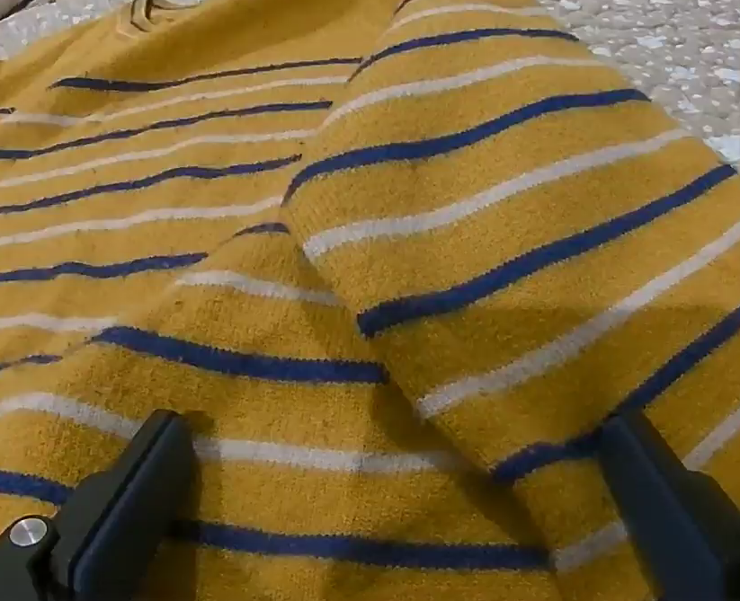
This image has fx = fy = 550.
Weighing the spot at x=389, y=263 against the spot at x=637, y=524 for camera distance, the nearer is the spot at x=637, y=524.
Going straight from the spot at x=619, y=380 to the spot at x=35, y=4 covers 0.752 metres.
The range from the camera to the spot at x=317, y=448 is 0.112 metres.
Looking at the spot at x=20, y=279 and the spot at x=619, y=380, what sits nearer the lens is the spot at x=619, y=380.
The image puts the spot at x=21, y=420 at a depth of 0.107 metres.
The spot at x=389, y=263 and the spot at x=637, y=524 sit about 0.073 metres from each other.
The distance separating the spot at x=20, y=279 and the spot at x=21, y=420 is roughly 0.076 metres.
